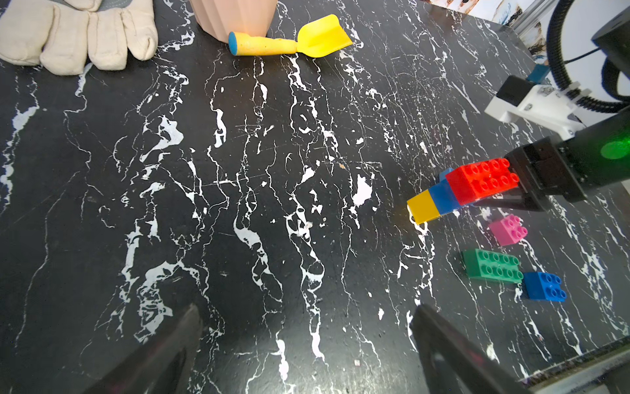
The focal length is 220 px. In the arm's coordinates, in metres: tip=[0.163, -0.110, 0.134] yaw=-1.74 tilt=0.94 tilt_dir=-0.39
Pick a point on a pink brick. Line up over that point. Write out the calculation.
Pink brick: at (508, 231)
Going straight down, the gripper lands at: (268, 309)
Gap right in the picture: about 0.319 m
Gap up in the picture: about 0.087 m
Picture right, in the arm's axes = (cos(yaw), sin(yaw)) = (cos(-1.74), sin(-1.74)) = (-0.168, -0.986)
Picture up, in the arm's axes = (-sin(yaw), cos(yaw)) = (0.986, -0.168)
Move = gap right * picture right + gap up * picture up = 0.319 * (-0.168, -0.986) + 0.087 * (0.986, -0.168) = (0.032, -0.329) m
Target = tip + move = (0.163, -0.110) + (0.032, -0.329) = (0.195, -0.439) m
Length of the move = sqrt(0.032^2 + (-0.329)^2) = 0.331 m
Lined up before the move (within 0.02 m)? 0.331 >= 0.02, so no
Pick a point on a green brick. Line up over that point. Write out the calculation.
Green brick: at (491, 266)
Going straight down, the gripper lands at: (268, 309)
Gap right in the picture: about 0.267 m
Gap up in the picture: about 0.044 m
Picture right, in the arm's axes = (cos(yaw), sin(yaw)) = (cos(-1.74), sin(-1.74)) = (-0.168, -0.986)
Picture up, in the arm's axes = (-sin(yaw), cos(yaw)) = (0.986, -0.168)
Move = gap right * picture right + gap up * picture up = 0.267 * (-0.168, -0.986) + 0.044 * (0.986, -0.168) = (-0.001, -0.271) m
Target = tip + move = (0.163, -0.110) + (-0.001, -0.271) = (0.162, -0.381) m
Length of the move = sqrt((-0.001)^2 + (-0.271)^2) = 0.271 m
Lined up before the move (within 0.02 m)? 0.271 >= 0.02, so no
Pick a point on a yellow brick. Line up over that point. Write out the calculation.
Yellow brick: at (421, 204)
Going straight down, the gripper lands at: (268, 309)
Gap right in the picture: about 0.179 m
Gap up in the picture: about 0.110 m
Picture right, in the arm's axes = (cos(yaw), sin(yaw)) = (cos(-1.74), sin(-1.74)) = (-0.168, -0.986)
Picture up, in the arm's axes = (-sin(yaw), cos(yaw)) = (0.986, -0.168)
Move = gap right * picture right + gap up * picture up = 0.179 * (-0.168, -0.986) + 0.110 * (0.986, -0.168) = (0.078, -0.195) m
Target = tip + move = (0.163, -0.110) + (0.078, -0.195) = (0.241, -0.305) m
Length of the move = sqrt(0.078^2 + (-0.195)^2) = 0.210 m
Lined up before the move (within 0.02 m)? 0.210 >= 0.02, so no
